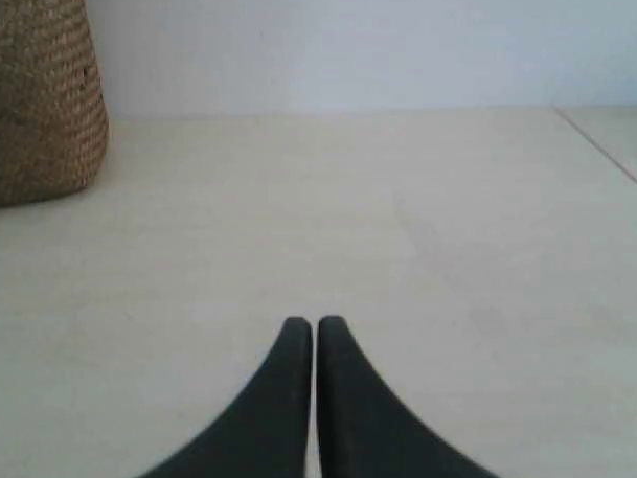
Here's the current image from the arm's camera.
farther from camera: the spot at pixel x=101, y=103 or the spot at pixel x=47, y=237? Answer in a sentence.
Answer: The spot at pixel x=101, y=103 is the more distant one.
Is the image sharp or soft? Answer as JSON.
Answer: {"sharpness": "soft"}
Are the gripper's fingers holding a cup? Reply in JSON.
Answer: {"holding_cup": false}
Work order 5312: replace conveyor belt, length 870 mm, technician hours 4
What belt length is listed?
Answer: 870 mm
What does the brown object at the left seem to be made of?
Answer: It seems to be made of a woven, wicker-like material.
Need to know if the spot at pixel x=172, y=42 is further from the camera than the basket seen at x=41, y=91. Answer yes or no.
Answer: Yes.
How far is the spot at pixel x=97, y=389 from me, looking through this camera? (in meters) Round it. Answer in a sentence.
Answer: It's roughly 0.32 metres from the lens.
